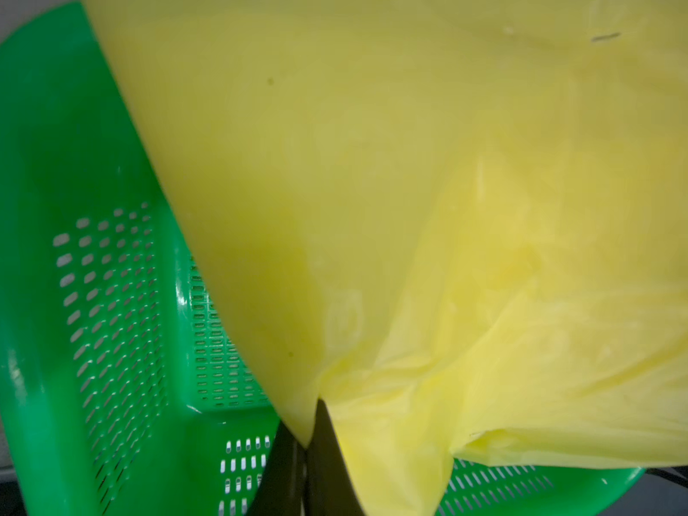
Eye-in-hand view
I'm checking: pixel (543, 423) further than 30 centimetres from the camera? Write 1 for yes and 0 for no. 0
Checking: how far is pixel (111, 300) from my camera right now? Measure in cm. I'd estimate 12.5 centimetres.
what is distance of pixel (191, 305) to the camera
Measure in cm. About 18.9 centimetres from the camera.
